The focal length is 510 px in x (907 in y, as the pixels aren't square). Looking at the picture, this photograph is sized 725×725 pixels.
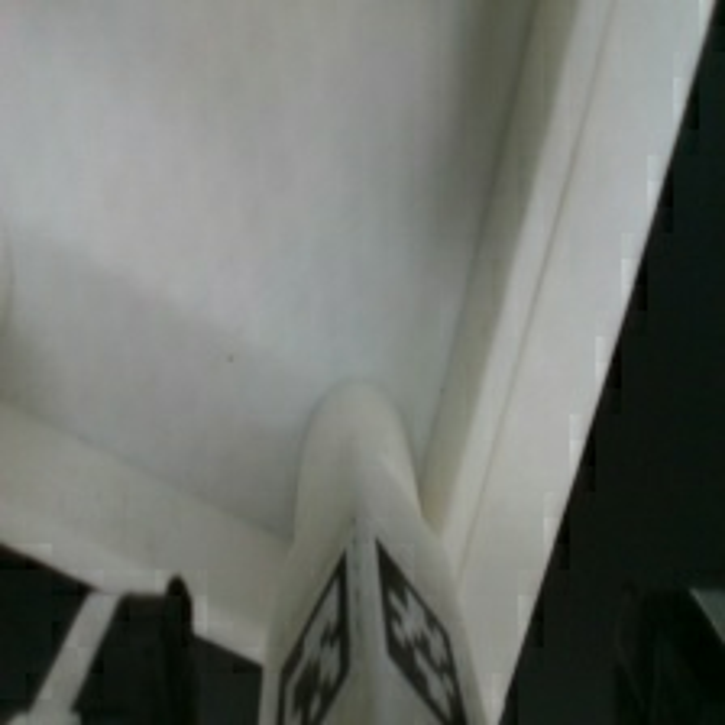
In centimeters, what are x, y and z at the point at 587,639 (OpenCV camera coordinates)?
(7.3, 5.3, 17.2)

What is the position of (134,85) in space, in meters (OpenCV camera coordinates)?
(-0.059, -0.039, 0.130)

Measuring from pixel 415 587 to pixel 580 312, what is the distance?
0.179 ft

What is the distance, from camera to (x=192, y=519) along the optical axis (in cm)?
14.6

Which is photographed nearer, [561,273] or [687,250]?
[561,273]

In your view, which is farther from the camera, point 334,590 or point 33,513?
point 33,513

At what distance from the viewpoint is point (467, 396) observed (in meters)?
0.13

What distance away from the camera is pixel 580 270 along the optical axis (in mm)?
118

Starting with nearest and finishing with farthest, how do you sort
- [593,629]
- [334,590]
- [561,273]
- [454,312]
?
[334,590] → [561,273] → [454,312] → [593,629]

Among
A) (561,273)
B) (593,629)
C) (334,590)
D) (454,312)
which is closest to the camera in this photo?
(334,590)

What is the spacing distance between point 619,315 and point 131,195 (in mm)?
124

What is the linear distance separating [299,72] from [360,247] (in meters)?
0.03

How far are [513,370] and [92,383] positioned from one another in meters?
0.11

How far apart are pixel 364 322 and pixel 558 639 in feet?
0.30

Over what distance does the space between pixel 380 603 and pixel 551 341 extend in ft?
0.19

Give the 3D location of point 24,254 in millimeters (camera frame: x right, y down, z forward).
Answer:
(-91, -15, 136)

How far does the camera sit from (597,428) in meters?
0.16

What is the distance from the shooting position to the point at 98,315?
0.14 metres

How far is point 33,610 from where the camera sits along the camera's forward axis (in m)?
0.16

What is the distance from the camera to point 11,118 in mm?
130

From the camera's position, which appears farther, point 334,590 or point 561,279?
point 561,279

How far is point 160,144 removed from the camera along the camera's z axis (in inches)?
5.25

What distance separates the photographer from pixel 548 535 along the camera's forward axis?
5.15 inches
